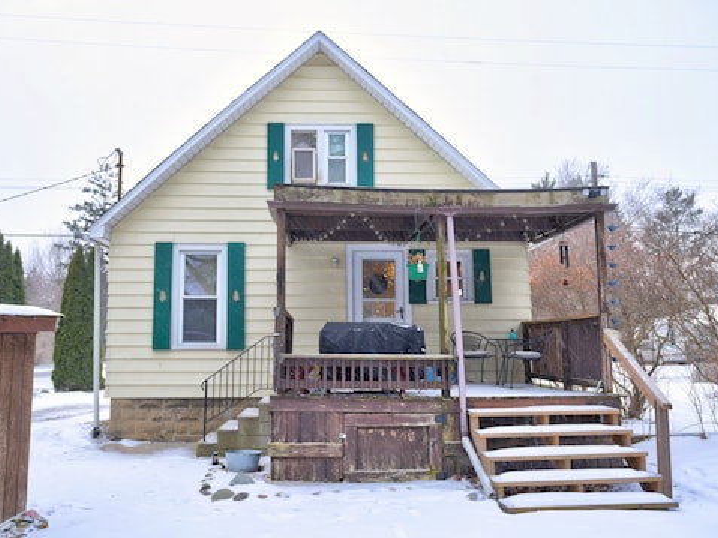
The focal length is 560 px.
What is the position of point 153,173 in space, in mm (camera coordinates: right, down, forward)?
(-3028, -1414, 8032)

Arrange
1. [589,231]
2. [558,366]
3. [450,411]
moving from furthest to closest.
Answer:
1. [589,231]
2. [558,366]
3. [450,411]

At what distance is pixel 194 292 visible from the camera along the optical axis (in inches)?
327

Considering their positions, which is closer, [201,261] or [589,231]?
[201,261]

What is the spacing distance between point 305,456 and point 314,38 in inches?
241

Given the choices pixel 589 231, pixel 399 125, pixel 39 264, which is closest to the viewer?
pixel 399 125

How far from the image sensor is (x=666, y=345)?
9993 mm

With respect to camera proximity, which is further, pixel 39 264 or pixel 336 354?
pixel 39 264

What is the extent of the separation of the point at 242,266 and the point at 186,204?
4.20 ft

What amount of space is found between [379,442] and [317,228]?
3022 mm

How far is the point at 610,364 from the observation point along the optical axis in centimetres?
621

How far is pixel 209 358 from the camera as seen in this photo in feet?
26.8

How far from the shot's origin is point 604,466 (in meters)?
5.74

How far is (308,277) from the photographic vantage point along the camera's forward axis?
8.43 meters

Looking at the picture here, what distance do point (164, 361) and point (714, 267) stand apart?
783 cm

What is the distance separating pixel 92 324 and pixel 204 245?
9.97 metres

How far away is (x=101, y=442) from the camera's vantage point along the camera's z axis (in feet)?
25.9

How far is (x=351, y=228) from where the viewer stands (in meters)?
7.68

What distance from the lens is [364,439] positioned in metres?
5.82

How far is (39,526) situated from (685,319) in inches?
309

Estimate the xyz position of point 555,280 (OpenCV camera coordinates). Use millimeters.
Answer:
(5490, 336, 16000)

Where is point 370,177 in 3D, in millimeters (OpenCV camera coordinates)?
(177, -1411, 8613)

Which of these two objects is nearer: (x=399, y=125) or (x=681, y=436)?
(x=681, y=436)
